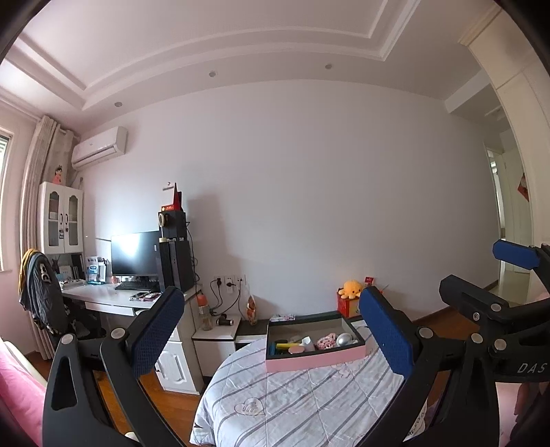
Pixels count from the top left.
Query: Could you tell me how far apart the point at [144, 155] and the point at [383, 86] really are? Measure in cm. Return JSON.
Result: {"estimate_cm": 264.4}
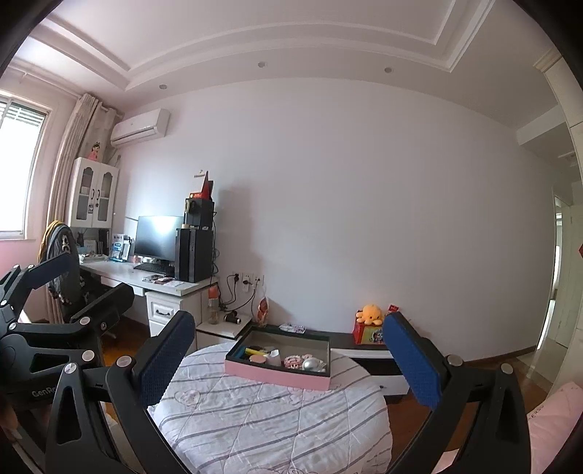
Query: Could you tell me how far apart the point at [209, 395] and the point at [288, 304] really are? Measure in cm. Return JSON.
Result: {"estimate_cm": 126.9}
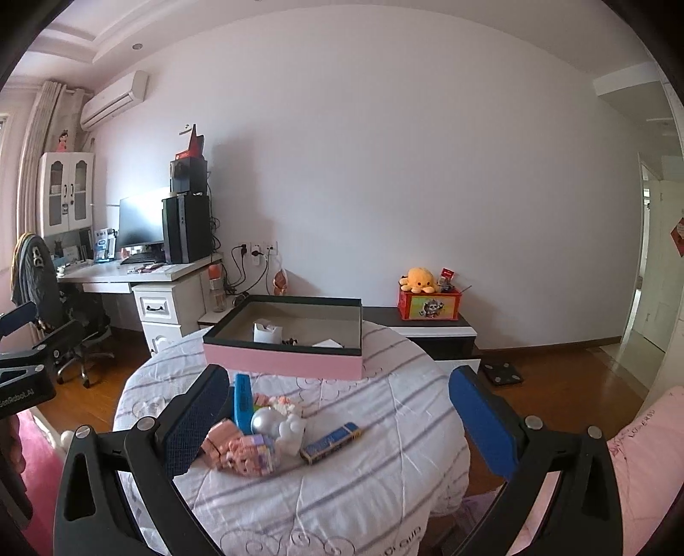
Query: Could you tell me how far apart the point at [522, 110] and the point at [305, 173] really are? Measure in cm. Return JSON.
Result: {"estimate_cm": 158.6}
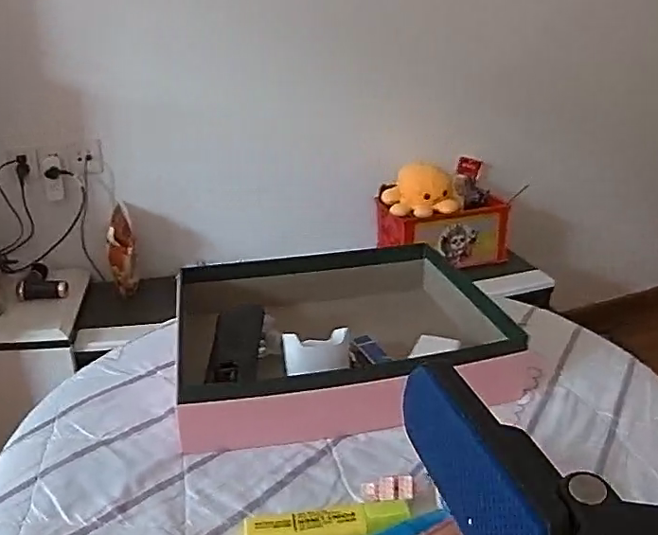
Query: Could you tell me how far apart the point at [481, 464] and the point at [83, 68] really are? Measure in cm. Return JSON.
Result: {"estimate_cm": 146.5}
